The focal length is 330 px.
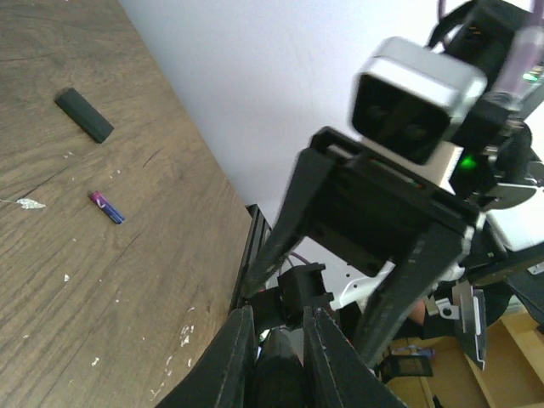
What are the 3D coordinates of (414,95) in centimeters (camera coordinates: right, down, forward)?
(5.1, -4.1, 12.2)

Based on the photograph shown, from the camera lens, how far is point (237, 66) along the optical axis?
2.151 ft

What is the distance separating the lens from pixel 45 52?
369 millimetres

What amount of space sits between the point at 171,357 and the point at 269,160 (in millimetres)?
481

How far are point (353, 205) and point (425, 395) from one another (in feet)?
11.643

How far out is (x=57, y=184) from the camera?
32.0 centimetres

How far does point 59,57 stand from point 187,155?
0.240m

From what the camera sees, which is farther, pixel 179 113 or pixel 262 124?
pixel 262 124

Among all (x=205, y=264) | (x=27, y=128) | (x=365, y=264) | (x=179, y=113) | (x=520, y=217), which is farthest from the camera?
(x=179, y=113)

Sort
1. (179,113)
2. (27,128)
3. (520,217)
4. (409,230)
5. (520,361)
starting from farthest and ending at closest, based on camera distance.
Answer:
(520,361)
(179,113)
(520,217)
(27,128)
(409,230)

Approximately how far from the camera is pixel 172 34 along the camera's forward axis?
630 millimetres

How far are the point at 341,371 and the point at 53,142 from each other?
0.374m

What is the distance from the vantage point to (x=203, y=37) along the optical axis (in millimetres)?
631

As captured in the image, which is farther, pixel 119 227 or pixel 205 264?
pixel 205 264

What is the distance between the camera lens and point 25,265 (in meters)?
0.264

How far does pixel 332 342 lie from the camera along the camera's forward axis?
7.2cm

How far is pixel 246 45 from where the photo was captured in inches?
25.03

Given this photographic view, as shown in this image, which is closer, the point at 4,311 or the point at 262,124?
the point at 4,311

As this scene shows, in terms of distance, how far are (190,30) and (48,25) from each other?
0.942ft

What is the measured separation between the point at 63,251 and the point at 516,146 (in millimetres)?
374

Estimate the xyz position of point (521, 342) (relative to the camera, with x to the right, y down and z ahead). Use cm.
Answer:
(227.1, 125.5, 303.8)

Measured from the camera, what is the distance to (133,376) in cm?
31.7

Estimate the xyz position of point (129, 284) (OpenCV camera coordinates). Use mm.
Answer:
(-157, 83, 356)
